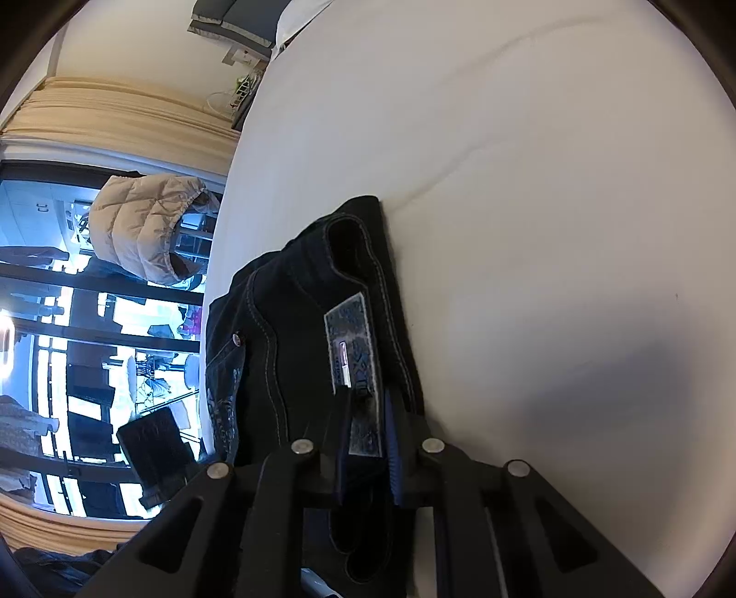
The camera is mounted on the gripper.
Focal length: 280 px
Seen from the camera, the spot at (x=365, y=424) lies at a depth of 4.9 in.
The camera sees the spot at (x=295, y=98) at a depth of 13.2 in.
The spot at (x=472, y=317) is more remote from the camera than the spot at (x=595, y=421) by 1.7 in.
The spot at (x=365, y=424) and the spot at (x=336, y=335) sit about 2.0 in from each other.
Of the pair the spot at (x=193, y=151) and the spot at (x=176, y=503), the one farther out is the spot at (x=193, y=151).
